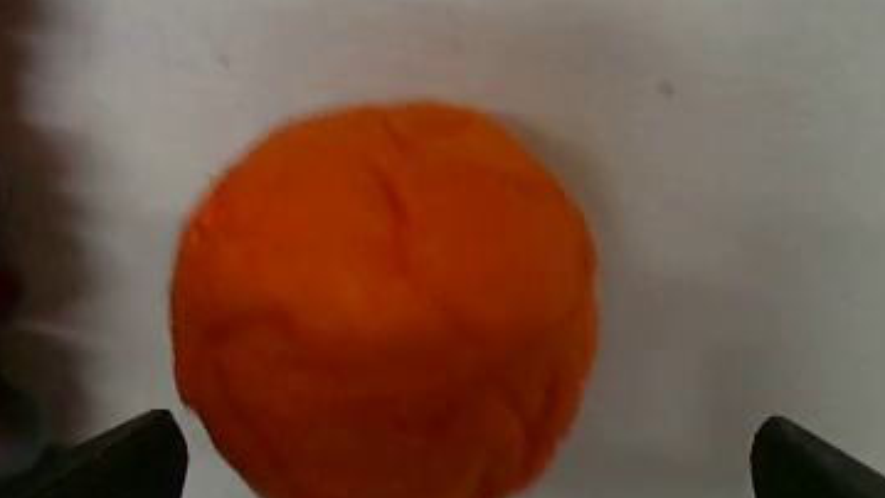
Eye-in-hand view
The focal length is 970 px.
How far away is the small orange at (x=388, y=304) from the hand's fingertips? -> Around 38 millimetres
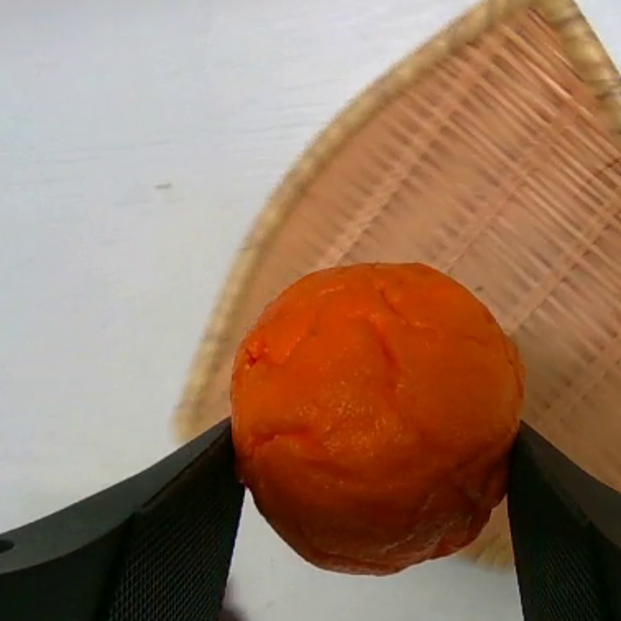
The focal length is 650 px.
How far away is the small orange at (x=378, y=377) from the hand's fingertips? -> Around 35 millimetres
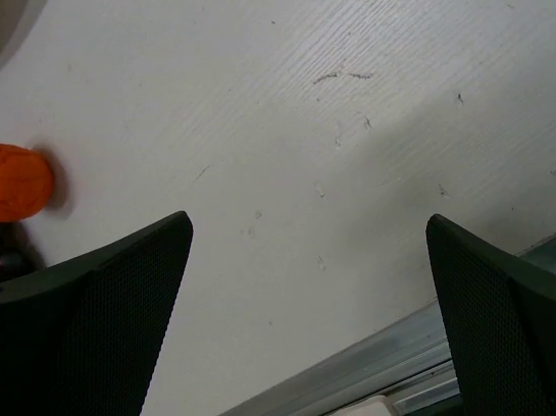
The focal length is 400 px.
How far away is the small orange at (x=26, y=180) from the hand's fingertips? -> Around 293 millimetres
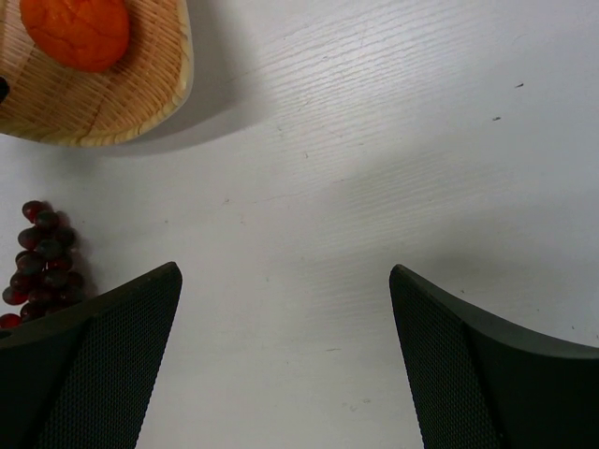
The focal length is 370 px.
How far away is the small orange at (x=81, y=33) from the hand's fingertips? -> Around 226 millimetres
